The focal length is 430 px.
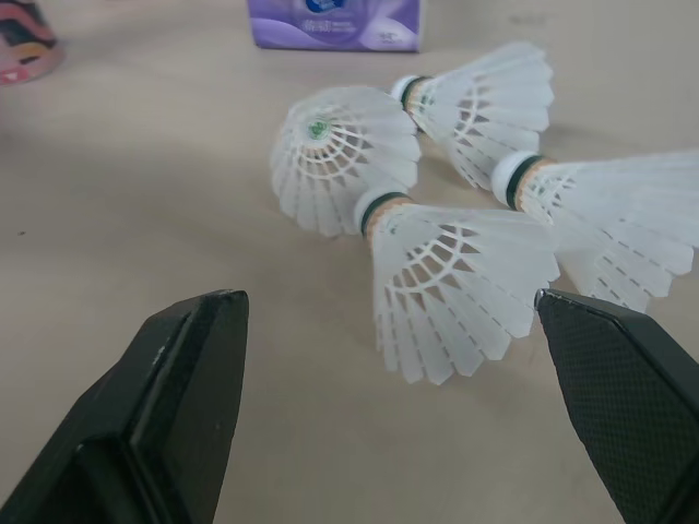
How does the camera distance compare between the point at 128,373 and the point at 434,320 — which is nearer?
the point at 128,373

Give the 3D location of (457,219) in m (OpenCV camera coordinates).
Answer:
(0.037, -0.016, 0.151)

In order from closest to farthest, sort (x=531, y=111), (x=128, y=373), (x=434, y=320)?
(x=128, y=373) → (x=434, y=320) → (x=531, y=111)

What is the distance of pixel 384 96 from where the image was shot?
193mm

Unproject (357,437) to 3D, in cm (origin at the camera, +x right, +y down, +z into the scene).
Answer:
(0.2, 5.1, 12.6)

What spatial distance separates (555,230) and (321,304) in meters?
0.095

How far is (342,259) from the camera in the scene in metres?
0.183

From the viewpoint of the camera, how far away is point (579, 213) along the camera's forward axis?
0.161 metres

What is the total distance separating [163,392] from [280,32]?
1.011 feet

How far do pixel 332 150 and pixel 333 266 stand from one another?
0.052 m

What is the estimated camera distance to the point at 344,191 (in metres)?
0.189

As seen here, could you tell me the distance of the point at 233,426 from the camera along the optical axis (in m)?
0.084

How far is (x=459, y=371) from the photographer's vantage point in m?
0.134

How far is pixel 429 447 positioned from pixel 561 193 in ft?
0.355

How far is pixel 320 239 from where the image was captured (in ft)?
0.628

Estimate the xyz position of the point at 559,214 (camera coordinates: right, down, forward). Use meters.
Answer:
(0.081, -0.019, 0.166)

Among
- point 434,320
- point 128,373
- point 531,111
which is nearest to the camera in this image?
point 128,373

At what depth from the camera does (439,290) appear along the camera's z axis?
14.0 centimetres

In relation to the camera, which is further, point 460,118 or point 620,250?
point 460,118

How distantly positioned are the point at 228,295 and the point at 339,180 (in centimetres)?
11.2

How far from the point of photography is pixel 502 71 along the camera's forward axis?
8.05 inches

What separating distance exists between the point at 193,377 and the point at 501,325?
9.6cm
